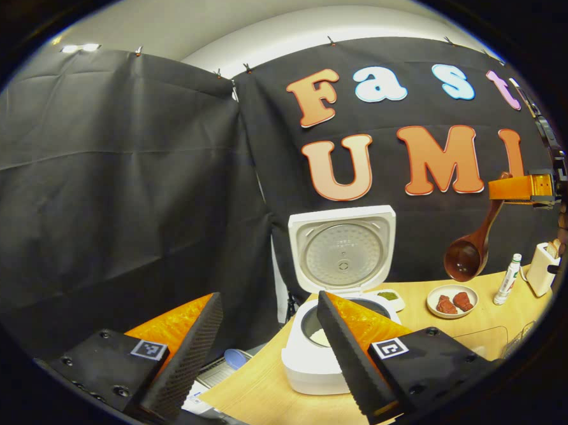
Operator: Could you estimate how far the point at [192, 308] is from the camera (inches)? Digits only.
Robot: 4.4
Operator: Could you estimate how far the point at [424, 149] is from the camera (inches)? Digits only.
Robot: 25.3
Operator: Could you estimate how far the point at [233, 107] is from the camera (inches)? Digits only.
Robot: 41.4
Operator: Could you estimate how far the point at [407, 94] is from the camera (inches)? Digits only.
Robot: 24.1
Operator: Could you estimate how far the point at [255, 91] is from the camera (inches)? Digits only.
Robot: 40.6
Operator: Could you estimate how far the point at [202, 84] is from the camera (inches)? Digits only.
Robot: 33.0
